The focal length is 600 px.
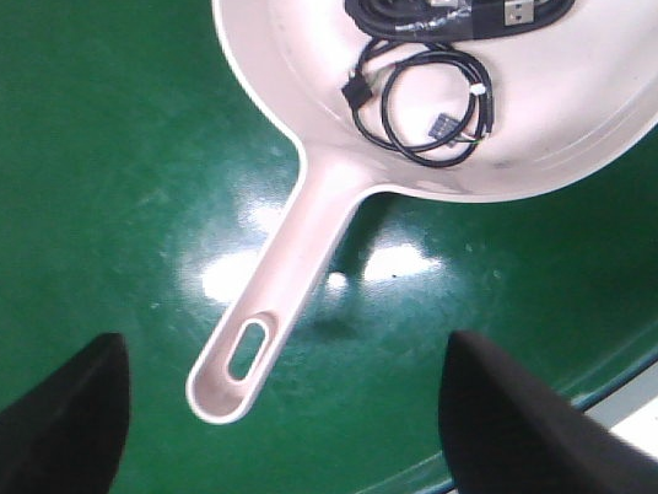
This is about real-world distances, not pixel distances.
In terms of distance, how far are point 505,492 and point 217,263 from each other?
0.281m

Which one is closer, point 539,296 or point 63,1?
point 539,296

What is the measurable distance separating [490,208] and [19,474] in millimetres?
273

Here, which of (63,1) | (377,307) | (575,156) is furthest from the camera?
(63,1)

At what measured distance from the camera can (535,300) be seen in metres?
0.313

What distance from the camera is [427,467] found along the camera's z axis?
34.1 cm

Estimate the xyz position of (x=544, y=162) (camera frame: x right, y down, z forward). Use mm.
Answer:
(99, -39, 288)

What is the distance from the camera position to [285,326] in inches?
10.41

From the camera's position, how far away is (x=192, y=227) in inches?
14.18

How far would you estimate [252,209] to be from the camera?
34.7 cm

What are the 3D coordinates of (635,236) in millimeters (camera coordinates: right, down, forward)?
(143, -5, 297)

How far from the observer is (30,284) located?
0.399m

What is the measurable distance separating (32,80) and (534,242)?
0.319 m

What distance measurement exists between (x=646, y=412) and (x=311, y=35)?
24.1 centimetres

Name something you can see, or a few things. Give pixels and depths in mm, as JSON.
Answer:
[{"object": "handle", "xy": [280, 284], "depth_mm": 272}]

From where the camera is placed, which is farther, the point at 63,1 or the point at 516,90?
the point at 63,1

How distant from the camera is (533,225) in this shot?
0.308 meters

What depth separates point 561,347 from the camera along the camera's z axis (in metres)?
0.313
